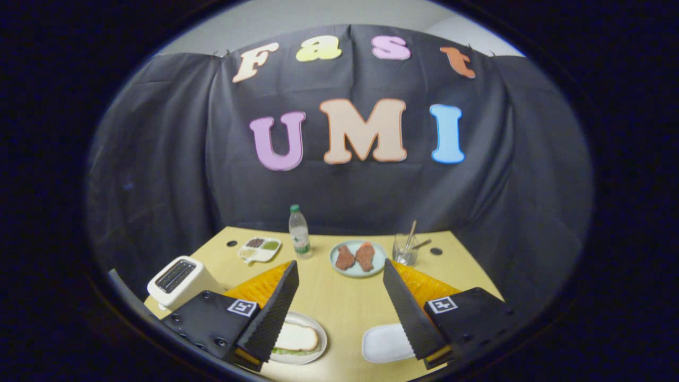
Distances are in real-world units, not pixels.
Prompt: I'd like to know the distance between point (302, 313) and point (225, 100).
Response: Roughly 122.6 centimetres in a straight line.

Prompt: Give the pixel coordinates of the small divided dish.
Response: (259, 249)

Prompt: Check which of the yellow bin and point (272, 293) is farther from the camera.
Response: I can't see the yellow bin here.

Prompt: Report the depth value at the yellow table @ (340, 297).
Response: Roughly 42.2 centimetres from the viewpoint.

